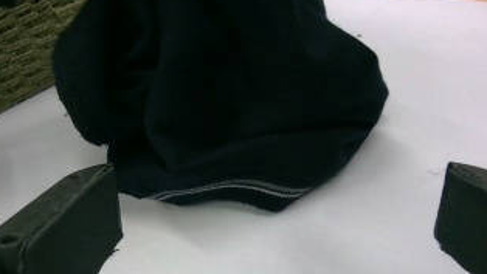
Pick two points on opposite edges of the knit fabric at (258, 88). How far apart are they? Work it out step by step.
True size: about 20.4 cm
Edge pixels: (58, 88), (385, 88)
Size in pixels = 385 - 58 = 327 px
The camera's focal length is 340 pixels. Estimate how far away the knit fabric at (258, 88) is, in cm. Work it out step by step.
Depth = focal length * true size / size in pixels = 340 * 20.4 / 327 = 21.2 cm
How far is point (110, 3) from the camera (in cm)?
19.5
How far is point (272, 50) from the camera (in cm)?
18.2
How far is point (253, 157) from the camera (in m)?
0.196
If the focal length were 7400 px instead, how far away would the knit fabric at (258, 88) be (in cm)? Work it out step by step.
Depth = focal length * true size / size in pixels = 7400 * 20.4 / 327 = 461.7 cm
